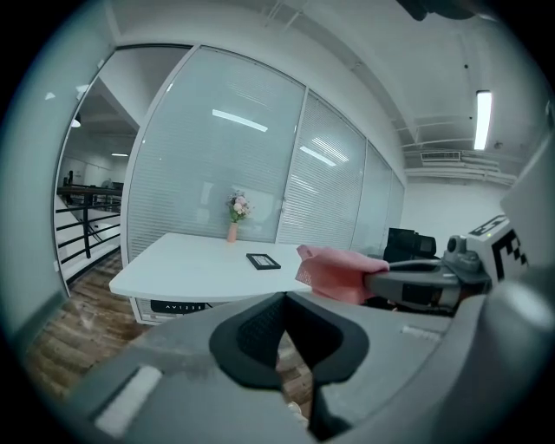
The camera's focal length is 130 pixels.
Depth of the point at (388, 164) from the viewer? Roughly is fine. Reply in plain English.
The camera sees the point at (388, 164) at a depth of 1859 mm.
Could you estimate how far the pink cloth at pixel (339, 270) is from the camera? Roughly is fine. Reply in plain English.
The camera's distance to the pink cloth at pixel (339, 270) comes out to 151 mm.
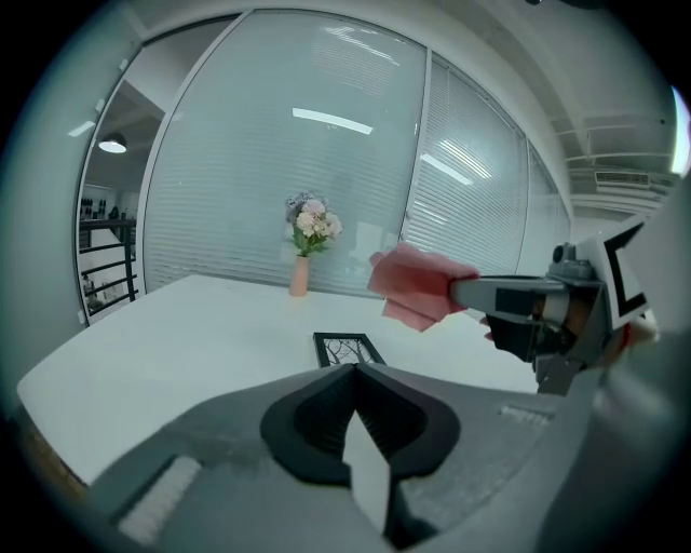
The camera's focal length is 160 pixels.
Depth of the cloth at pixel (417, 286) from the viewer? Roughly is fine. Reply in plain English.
The camera sees the cloth at pixel (417, 286) at a depth of 164 mm.
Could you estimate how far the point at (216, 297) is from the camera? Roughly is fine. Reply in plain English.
The camera's distance to the point at (216, 297) comes out to 359 mm.
